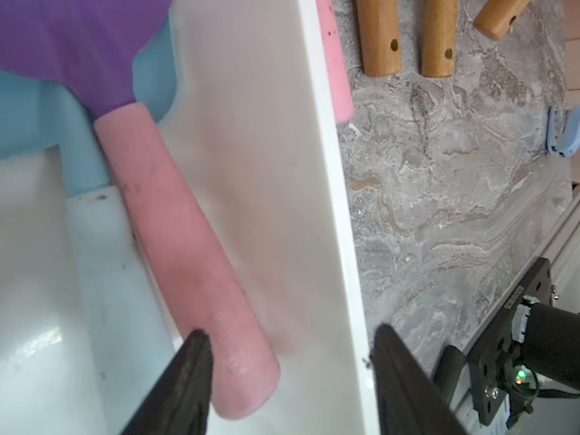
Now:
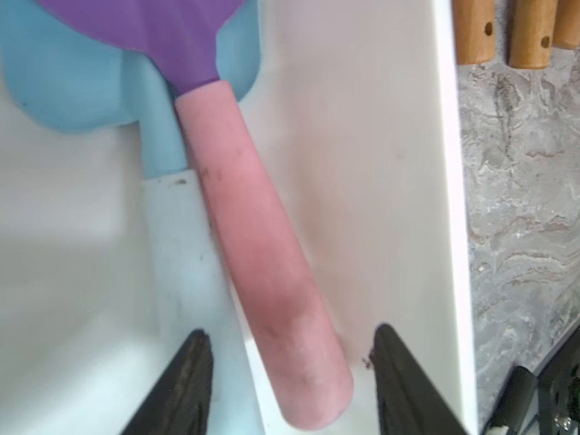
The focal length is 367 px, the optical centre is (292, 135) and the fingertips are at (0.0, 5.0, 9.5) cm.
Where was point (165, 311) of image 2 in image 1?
[91, 318]
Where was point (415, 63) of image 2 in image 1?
[298, 83]
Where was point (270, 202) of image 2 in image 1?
[189, 210]
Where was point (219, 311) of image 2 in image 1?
[144, 314]
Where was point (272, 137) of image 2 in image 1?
[191, 151]
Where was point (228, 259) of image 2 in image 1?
[152, 266]
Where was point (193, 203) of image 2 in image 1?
[114, 217]
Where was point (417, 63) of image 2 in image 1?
[299, 84]
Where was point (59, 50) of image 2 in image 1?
out of view
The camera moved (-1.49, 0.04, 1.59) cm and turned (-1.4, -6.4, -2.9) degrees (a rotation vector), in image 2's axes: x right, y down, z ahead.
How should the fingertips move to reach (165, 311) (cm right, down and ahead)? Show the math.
Match in image 1: (91, 318)
Lens distortion: small
Corrected for the turn = (91, 318) rotated by (1.4, 6.4, 2.9) degrees = (135, 289)
Shift in x = 135 - 165 = -30 px
Pixels from centre = 135 - 292 = -157 px
Depth = (focal length × move right - pixels from centre × move ahead) / shift = (367 × (-1.49) - (-157) × 1.59) / (-30) = (-546.83 - (-249.63)) / (-30) = -297.2 / (-30) = 9.9 cm
Right of the camera ≈ -3.4 cm
Down from the camera ≈ 4.4 cm
Offset = (right, down, depth) - fingertips = (-3.4, 4.4, 9.9) - (0.0, 5.0, 9.5) = (-3.4, -0.6, 0.4) cm
Would the fingertips close on that exact spot? maybe
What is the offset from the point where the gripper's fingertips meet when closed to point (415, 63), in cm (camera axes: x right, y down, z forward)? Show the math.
Match in image 1: (298, 83)
Lens distortion: small
Corrected for the turn = (298, 83) rotated by (1.4, 6.4, 2.9) degrees = (342, 75)
Shift in x = 342 - 415 = -73 px
Pixels from centre = 342 - 292 = 50 px
Depth = (focal length × move right - pixels from centre × move ahead) / shift = (367 × (-1.49) - 50 × 1.59) / (-73) = (-546.83 - 79.5) / (-73) = -626.33 / (-73) = 8.6 cm
Right of the camera = (x - centre x) × depth / focal length = (415 - 292) × 8.6 / 367 = 2.9 cm
Down from the camera = (y - centre y) × depth / focal length = (63 - 135) × 8.6 / 367 = -1.7 cm
Offset = (right, down, depth) - fingertips = (2.9, -1.7, 8.6) - (0.0, 5.0, 9.5) = (2.9, -6.7, -0.9) cm
Would the fingertips close on that exact spot? no
